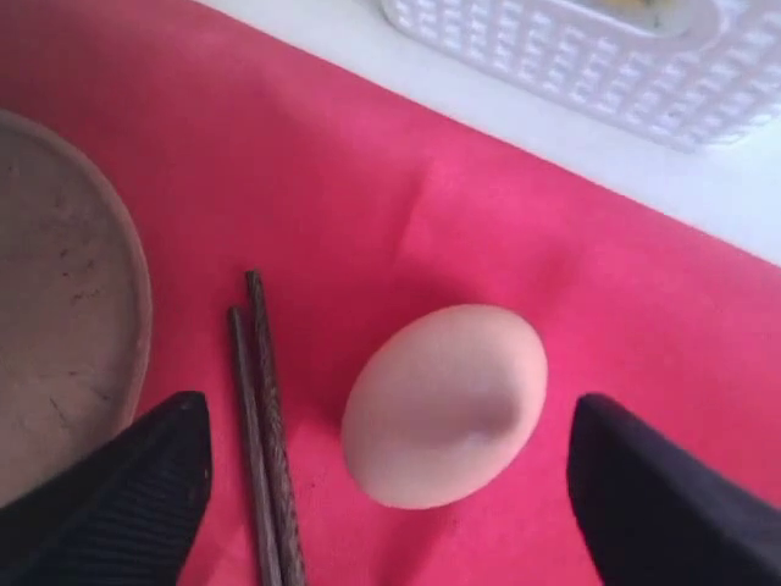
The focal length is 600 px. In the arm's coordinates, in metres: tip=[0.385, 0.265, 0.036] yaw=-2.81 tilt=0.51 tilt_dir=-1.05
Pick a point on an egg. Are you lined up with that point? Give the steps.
Egg: at (446, 403)
Where the gripper would land: (392, 418)
Gap right in the image ~ 0.012 m
Gap up in the image ~ 0.003 m
Image right, in the arm's axes = (cos(yaw), sin(yaw)) = (cos(-2.81), sin(-2.81)) = (-0.946, -0.326)
Image up, in the arm's axes = (-sin(yaw), cos(yaw)) = (0.326, -0.946)
Move = gap right * image right + gap up * image up = 0.012 * (-0.946, -0.326) + 0.003 * (0.326, -0.946) = (-0.010, -0.007) m
Target = tip + move = (0.385, 0.265) + (-0.010, -0.007) = (0.375, 0.258) m
Distance to move = sqrt((-0.010)**2 + (-0.007)**2) = 0.012 m
Lined up (within 0.02 m)? 0.012 < 0.02, so yes
